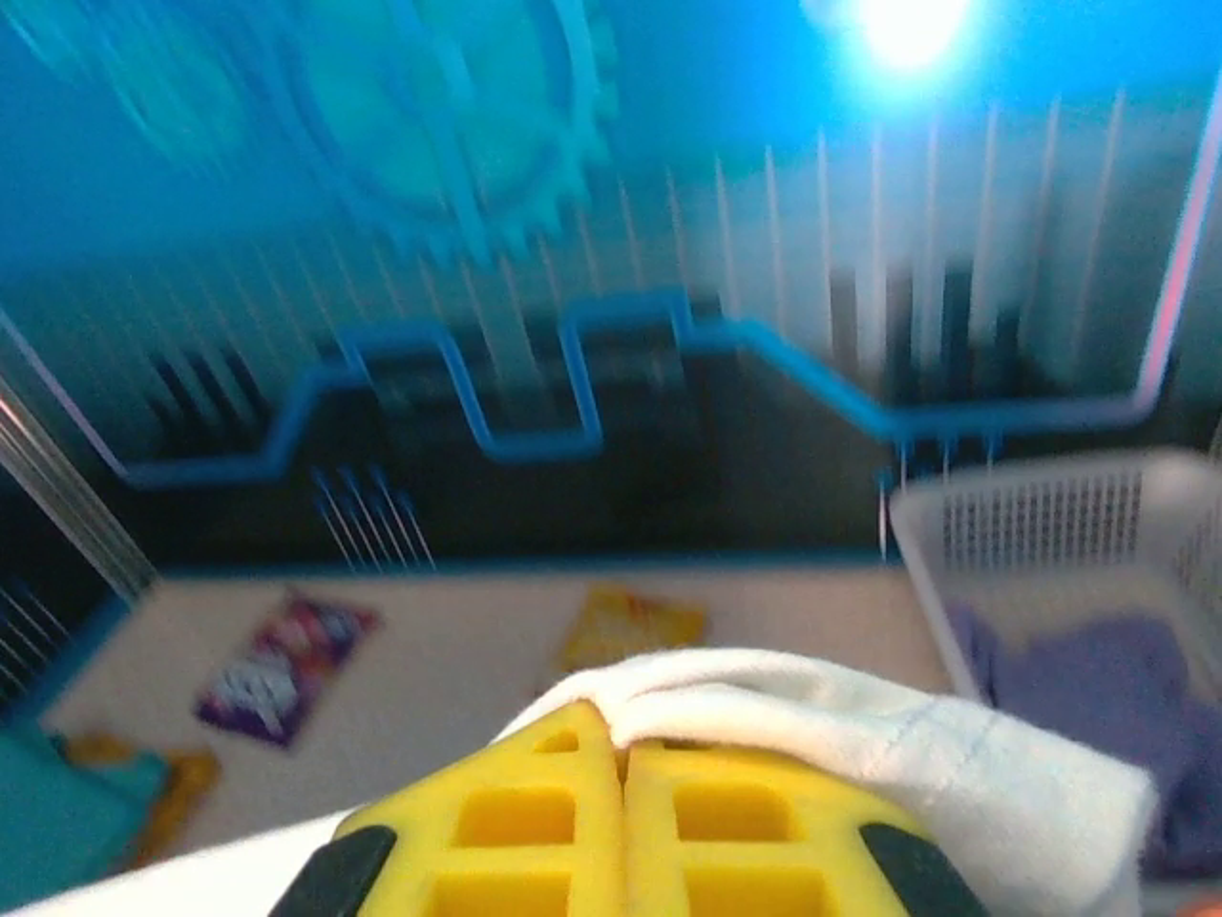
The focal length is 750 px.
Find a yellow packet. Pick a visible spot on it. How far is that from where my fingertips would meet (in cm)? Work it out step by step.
Where the fingertips would meet: at (625, 744), depth ≈ 9.3 cm
Yellow packet: at (623, 627), depth ≈ 69.7 cm
Ahead = object depth − fingertip depth = 69.7 − 9.3 = 60.4 cm
Right of the fingertips ≈ 0.7 cm
Down from the fingertips ≈ 11.6 cm
Distance = √(ahead² + right² + down²) = √(60.4² + 0.7² + 11.6²) = 61.5 cm
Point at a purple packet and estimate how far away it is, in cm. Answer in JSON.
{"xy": [287, 669], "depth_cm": 74.3}
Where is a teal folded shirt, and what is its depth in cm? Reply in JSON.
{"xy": [58, 820], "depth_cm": 60.9}
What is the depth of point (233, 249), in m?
0.666
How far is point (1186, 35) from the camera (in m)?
0.452
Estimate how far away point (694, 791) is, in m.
0.071
